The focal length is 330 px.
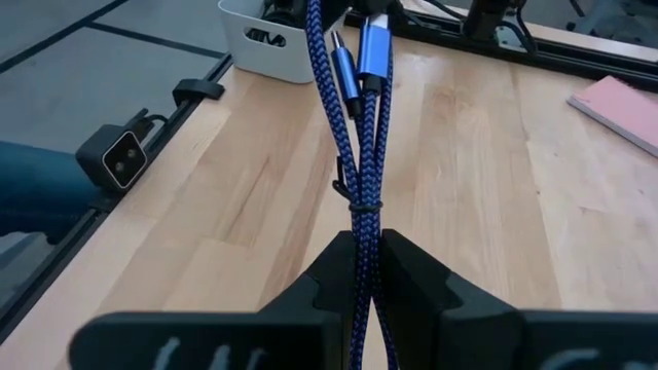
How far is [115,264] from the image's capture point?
275mm

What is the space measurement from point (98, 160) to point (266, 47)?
0.243 meters

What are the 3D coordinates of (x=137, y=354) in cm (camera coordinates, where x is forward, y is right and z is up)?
(3.7, -2.1, -1.9)

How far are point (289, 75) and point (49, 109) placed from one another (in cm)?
162.5

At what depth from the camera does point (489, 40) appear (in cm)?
56.1

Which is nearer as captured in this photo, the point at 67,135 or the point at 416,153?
the point at 416,153

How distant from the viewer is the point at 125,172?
309 mm

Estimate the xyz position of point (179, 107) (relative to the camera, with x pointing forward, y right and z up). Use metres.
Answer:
(0.405, -0.184, 0.096)

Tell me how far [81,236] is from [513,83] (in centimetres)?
59.5

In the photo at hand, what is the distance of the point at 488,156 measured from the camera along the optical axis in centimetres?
40.6

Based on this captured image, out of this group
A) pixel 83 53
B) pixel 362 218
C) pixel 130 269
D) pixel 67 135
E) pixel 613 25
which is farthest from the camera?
pixel 613 25

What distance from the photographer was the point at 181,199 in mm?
322

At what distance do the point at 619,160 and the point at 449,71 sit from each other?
0.257m

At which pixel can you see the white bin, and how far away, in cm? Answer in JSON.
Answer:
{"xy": [269, 41], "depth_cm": 42.3}

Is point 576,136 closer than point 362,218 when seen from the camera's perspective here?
No

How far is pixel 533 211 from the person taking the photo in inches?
14.12

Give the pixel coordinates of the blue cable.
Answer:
(369, 139)

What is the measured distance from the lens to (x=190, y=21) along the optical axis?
7.043ft

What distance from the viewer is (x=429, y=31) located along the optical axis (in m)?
0.564
